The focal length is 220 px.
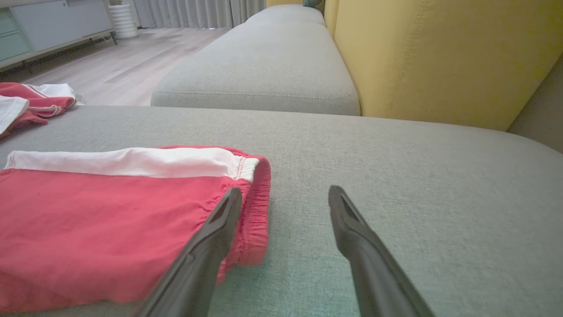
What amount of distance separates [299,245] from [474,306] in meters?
0.128

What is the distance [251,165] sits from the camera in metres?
0.167

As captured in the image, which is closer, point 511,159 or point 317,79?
point 511,159

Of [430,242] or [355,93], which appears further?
[355,93]

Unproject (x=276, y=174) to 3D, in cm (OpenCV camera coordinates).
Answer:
(-0.6, -0.2, 23.3)

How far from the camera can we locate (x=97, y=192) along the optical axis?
0.191 m

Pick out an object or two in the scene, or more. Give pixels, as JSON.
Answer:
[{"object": "garment", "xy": [31, 101]}]

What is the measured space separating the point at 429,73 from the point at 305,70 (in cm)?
29.6

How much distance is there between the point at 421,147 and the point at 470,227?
130mm

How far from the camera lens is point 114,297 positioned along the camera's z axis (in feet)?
0.422

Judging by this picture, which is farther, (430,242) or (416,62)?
(416,62)

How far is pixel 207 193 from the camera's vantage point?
17.1 cm

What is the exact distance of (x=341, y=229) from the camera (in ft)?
0.280

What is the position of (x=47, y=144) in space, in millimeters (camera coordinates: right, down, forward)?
(-323, -43, 283)

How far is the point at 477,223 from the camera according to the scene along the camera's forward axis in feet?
0.631

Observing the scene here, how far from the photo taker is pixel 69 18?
187.0 cm

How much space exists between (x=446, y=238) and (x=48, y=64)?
10.261 ft

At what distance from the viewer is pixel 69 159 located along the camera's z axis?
0.213 meters
